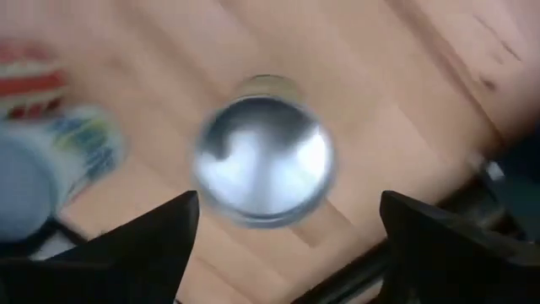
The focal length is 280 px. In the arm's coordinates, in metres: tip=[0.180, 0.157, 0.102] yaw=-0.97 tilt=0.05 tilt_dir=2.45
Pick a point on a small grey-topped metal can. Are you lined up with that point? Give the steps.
Small grey-topped metal can: pixel (265, 157)
Where the gripper would land: (292, 172)
Offset right in the picture ≈ -0.013 m
Offset up in the picture ≈ 0.008 m
Picture right, in the arm's axes = (cos(yaw), sin(yaw)) = (cos(-0.97), sin(-0.97)) = (0.565, -0.825)
Picture up, in the arm's axes = (-sin(yaw), cos(yaw)) = (0.825, 0.565)
Move = offset right × picture right + offset up × picture up = -0.013 × (0.565, -0.825) + 0.008 × (0.825, 0.565) = (-0.001, 0.015) m
Target = tip + move = (0.180, 0.157) + (-0.001, 0.015) = (0.179, 0.172) m
Length of the move = √((-0.001)² + 0.015²) = 0.015 m
Lined up (within 0.02 m)? 0.015 < 0.02, so yes
